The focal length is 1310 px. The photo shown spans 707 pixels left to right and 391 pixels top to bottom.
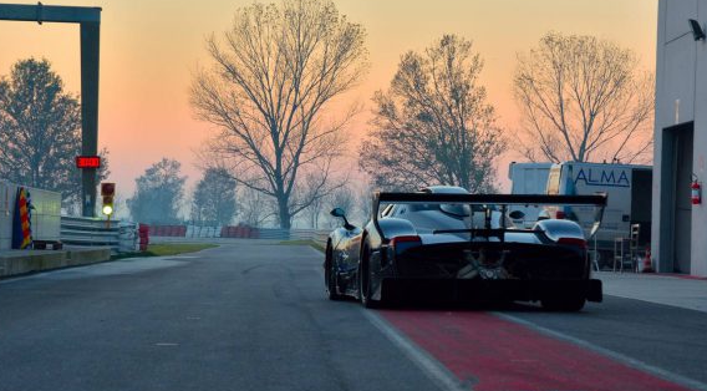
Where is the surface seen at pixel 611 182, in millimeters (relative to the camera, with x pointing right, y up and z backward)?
(8347, 422, -42302)

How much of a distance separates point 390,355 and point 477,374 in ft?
4.12

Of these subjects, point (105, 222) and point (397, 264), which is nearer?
point (397, 264)

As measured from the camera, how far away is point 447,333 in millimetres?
11732

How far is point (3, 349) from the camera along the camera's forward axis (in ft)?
32.6

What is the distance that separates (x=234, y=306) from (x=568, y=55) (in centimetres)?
6517

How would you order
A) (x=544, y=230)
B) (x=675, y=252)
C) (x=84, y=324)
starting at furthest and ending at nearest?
(x=675, y=252) > (x=544, y=230) > (x=84, y=324)

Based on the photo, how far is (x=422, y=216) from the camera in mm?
15409

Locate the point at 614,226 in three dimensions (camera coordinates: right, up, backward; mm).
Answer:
(8371, -979, -42036)

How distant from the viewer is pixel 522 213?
1490 cm

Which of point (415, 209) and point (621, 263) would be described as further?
point (621, 263)

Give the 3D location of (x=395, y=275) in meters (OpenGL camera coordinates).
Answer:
(0.46, -0.89, -14.55)

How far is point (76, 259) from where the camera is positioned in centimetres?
3268

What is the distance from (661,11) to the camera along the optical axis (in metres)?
37.5

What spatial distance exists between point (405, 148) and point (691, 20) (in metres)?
40.9

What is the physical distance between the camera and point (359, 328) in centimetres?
1223

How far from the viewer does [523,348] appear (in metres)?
10.4

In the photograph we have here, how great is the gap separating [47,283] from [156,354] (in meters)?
12.1

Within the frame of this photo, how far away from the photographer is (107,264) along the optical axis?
33.1 metres

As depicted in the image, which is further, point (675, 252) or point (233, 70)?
point (233, 70)

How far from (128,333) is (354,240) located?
5.20 meters

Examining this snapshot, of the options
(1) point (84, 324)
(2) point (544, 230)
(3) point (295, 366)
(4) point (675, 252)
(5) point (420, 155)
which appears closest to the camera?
(3) point (295, 366)

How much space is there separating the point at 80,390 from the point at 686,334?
652cm
